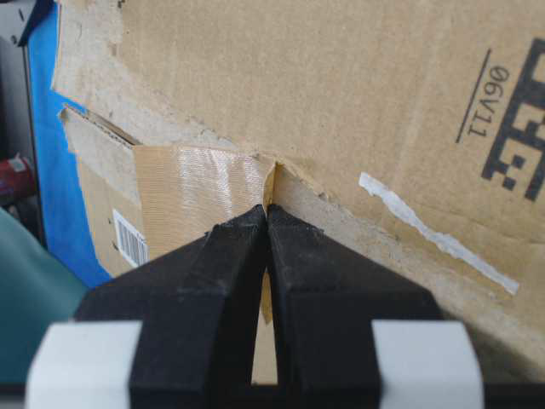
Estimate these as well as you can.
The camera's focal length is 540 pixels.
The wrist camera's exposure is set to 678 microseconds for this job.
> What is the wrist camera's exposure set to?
The exposure is set to 678 microseconds.
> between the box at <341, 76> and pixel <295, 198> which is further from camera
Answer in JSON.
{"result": "pixel <295, 198>"}
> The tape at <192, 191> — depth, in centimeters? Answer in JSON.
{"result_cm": 18.5}
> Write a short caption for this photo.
Black gripper working on torn cardboard
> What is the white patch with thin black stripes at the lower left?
It is a barcode label.
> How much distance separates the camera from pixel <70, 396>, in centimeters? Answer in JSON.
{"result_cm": 6.1}
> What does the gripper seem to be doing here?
It seems to be pulling or peeling at a strip on some cardboard.
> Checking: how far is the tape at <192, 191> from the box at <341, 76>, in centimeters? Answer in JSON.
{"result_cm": 7.5}
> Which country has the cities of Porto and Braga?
Portugal
